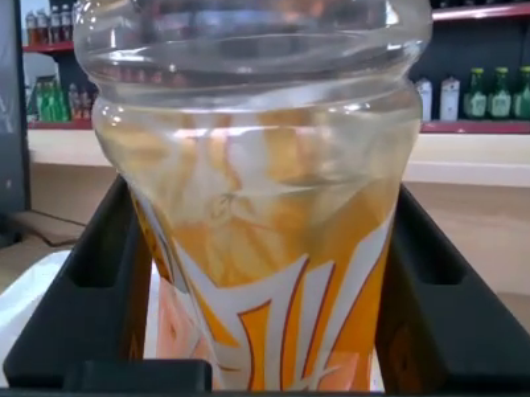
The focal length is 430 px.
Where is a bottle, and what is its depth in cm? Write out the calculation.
Location: (500, 101)
Edges: (500, 68), (500, 119)
Apparent span = 119 - 68 = 51 px
True span ≈ 20.7 cm
Depth = focal length × true span / apparent span = 430 × 20.7 / 51 = 174.5 cm
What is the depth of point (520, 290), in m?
0.484
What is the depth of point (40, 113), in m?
2.247
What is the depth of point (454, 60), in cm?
185.5
